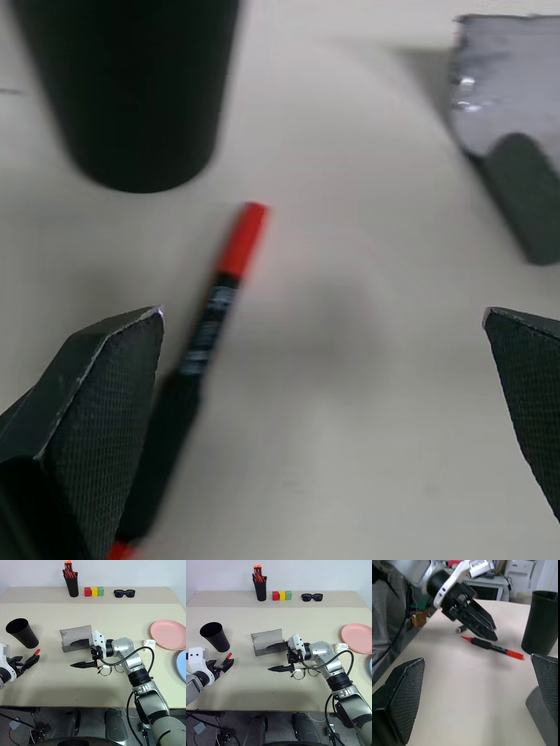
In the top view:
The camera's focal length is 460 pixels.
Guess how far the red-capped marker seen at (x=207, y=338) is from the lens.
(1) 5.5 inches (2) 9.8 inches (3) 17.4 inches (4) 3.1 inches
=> (1) 5.5 inches
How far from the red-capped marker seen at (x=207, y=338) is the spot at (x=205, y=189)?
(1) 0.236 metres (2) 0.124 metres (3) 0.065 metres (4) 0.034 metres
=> (3) 0.065 metres
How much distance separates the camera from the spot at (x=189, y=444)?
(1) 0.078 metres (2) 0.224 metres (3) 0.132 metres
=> (3) 0.132 metres
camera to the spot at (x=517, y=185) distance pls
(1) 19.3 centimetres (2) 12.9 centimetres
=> (1) 19.3 centimetres
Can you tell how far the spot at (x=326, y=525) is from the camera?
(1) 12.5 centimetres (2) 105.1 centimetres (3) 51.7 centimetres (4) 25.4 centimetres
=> (1) 12.5 centimetres
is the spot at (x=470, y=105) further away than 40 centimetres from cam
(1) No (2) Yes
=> (1) No
